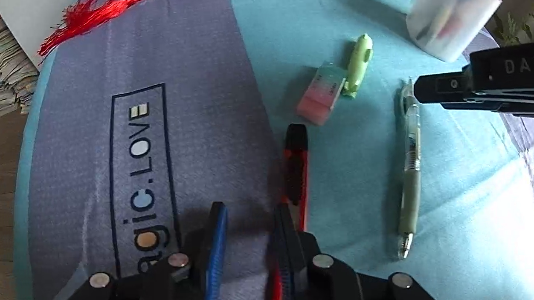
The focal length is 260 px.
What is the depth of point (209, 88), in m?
0.17
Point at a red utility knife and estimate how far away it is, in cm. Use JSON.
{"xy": [297, 174], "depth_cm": 14.2}
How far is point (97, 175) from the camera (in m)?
0.14
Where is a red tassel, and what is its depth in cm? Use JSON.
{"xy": [94, 16], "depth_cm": 19.0}
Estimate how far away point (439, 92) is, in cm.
13.3
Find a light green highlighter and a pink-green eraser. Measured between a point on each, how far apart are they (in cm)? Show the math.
Light green highlighter: at (358, 65), depth: about 17.4 cm
Pink-green eraser: at (322, 99), depth: about 16.0 cm
Difference in the image plane: about 4.4 cm
Depth difference = 17.4 - 16.0 = 1.4 cm
Total distance = sqrt(difference in the image plane^2 + depth difference^2) = sqrt(4.4^2 + 1.4^2) = 4.6 cm
